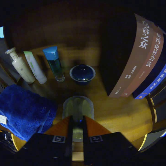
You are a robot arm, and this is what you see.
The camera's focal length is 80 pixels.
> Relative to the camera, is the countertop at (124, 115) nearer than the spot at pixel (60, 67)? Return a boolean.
True
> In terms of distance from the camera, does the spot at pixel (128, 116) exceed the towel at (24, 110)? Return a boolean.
True
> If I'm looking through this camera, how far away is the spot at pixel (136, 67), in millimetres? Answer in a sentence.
The distance from the camera to the spot at pixel (136, 67) is 108 mm.
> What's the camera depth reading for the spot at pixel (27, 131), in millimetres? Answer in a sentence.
The camera's distance to the spot at pixel (27, 131) comes out to 92 mm.
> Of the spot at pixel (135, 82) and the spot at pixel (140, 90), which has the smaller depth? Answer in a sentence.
Of the spot at pixel (140, 90) and the spot at pixel (135, 82), the one nearer the lens is the spot at pixel (135, 82).
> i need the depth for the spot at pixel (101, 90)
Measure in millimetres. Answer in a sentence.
The estimated depth of the spot at pixel (101, 90) from the camera is 228 mm.
